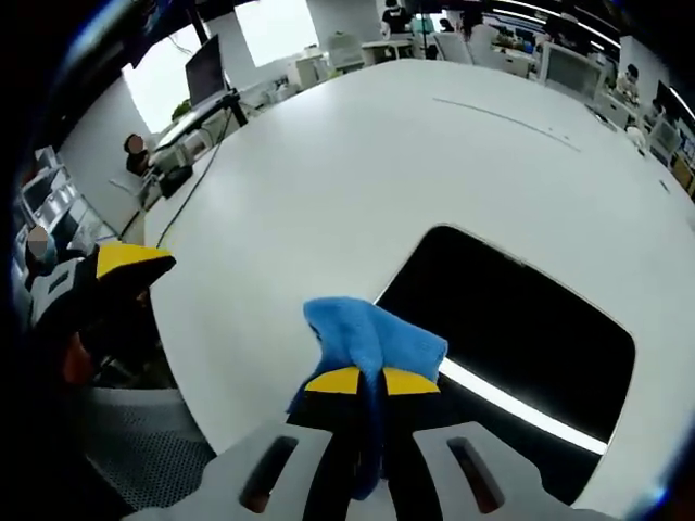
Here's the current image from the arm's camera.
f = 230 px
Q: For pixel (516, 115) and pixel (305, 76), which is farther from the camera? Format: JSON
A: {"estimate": "pixel (305, 76)"}
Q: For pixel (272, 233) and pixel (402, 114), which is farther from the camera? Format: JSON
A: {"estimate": "pixel (402, 114)"}
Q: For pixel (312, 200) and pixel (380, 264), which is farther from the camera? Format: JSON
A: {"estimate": "pixel (312, 200)"}
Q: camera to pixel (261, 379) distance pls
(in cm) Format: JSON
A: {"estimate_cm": 14.2}
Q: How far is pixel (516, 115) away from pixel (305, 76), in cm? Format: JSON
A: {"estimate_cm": 474.7}
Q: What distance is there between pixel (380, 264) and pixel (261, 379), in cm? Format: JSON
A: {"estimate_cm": 12.6}
